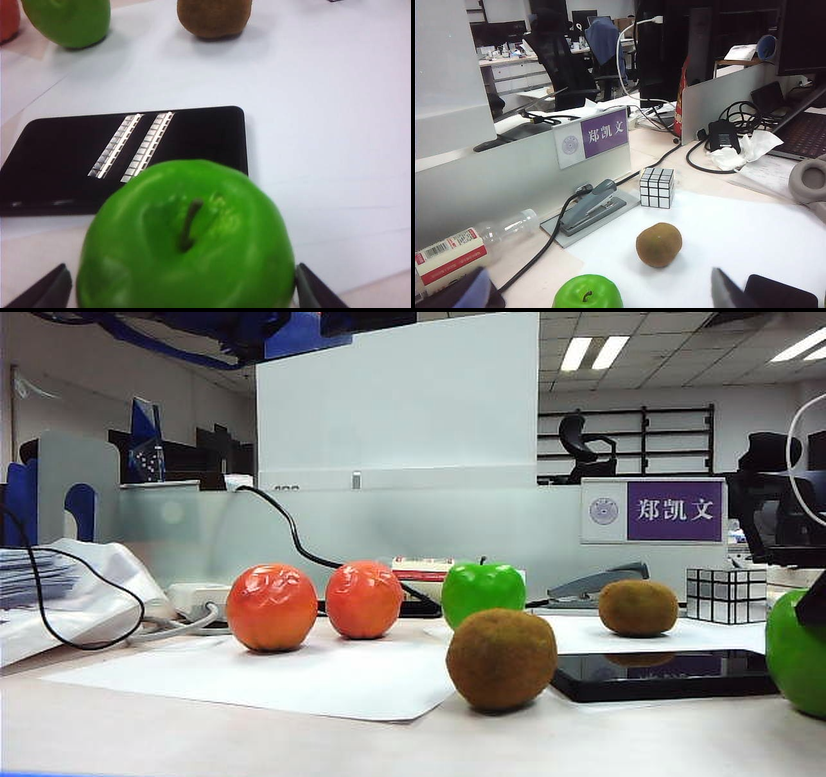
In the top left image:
the black phone at (122, 156) horizontal side vs hand: Left.
the black phone at (122, 156) along-axis distance ahead of gripper: 10.0cm.
